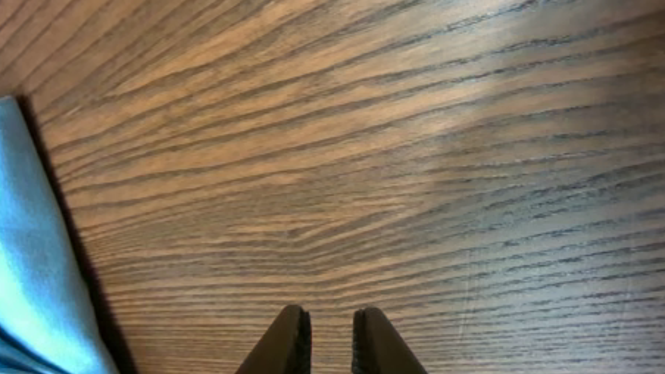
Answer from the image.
**Depth estimate for the spot at pixel x=265, y=81, please. Roughly is fine.**
15 cm from the camera.

**What's the distance between the spot at pixel x=502, y=155 and the spot at pixel x=299, y=137? Roughly is fine.**
Best guess: 6 cm.

**Depth to the spot at pixel x=269, y=373, please. Roughly is fine.**
About 7 cm.

**does the spot at pixel x=299, y=137 sit further than 7.6 cm away from the lens
(yes/no)**
yes

